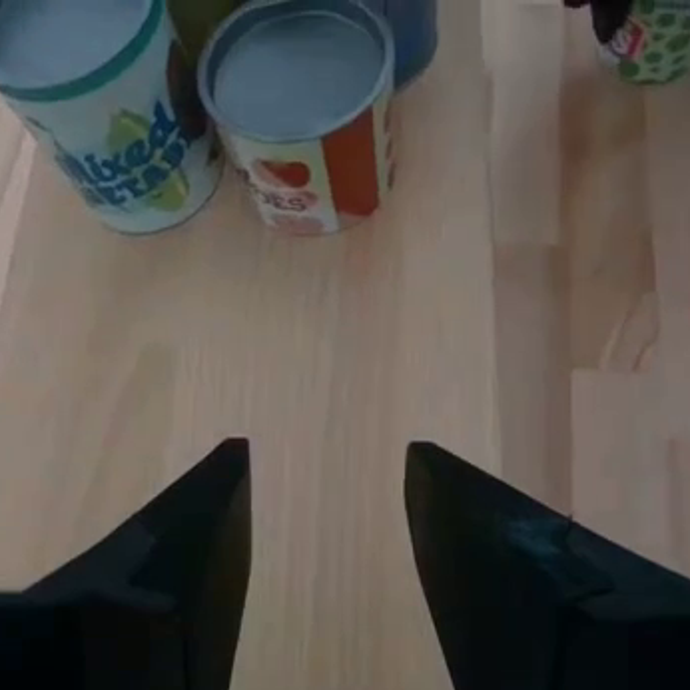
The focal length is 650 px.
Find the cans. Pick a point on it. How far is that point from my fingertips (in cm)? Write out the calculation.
Where the fingertips would meet: at (341, 477), depth ≈ 11.0 cm
Cans: at (298, 110), depth ≈ 20.8 cm
Forward = object depth − fingertip depth = 20.8 − 11.0 = 9.8 cm
Right of the fingertips ≈ -0.5 cm
Down from the fingertips ≈ -10.1 cm
Total distance = √(forward² + right² + down²) = √(9.8² + (-0.5)² + (-10.1)²) = 14.1 cm
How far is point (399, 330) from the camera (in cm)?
23.1
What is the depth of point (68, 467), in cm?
23.7
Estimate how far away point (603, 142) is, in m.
0.402
